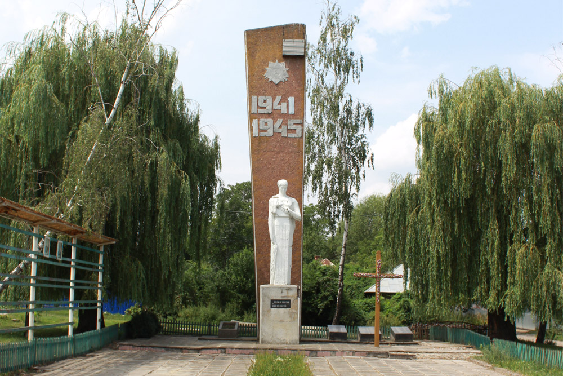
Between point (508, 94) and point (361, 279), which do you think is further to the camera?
point (361, 279)

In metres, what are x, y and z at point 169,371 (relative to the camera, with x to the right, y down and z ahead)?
(-1.79, 2.94, 7.98)

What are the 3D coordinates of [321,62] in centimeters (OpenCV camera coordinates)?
(164, -520, 2062)

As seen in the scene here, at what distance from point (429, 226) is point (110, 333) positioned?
318 inches

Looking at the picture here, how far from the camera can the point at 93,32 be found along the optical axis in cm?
1296

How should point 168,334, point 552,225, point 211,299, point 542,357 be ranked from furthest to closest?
1. point 211,299
2. point 168,334
3. point 552,225
4. point 542,357

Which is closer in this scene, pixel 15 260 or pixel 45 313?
pixel 15 260

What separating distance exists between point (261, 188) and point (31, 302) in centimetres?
700

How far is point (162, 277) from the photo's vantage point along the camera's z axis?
12477 millimetres

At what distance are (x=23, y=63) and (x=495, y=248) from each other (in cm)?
1211

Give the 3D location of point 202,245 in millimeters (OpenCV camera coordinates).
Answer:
(-2255, 1649, 14297)

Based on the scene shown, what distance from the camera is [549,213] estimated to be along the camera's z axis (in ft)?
36.2

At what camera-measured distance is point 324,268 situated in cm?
2173

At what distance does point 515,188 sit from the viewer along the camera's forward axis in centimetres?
1164

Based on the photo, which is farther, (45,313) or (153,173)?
(45,313)

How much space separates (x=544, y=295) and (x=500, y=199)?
2.48 m

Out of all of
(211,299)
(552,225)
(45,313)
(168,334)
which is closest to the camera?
(552,225)

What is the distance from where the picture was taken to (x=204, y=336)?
1390 cm

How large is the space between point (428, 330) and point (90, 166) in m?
11.2

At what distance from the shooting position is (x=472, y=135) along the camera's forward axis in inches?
481

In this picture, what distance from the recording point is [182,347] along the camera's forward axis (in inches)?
421

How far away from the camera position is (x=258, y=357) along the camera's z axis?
622cm

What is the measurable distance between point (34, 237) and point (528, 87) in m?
11.3
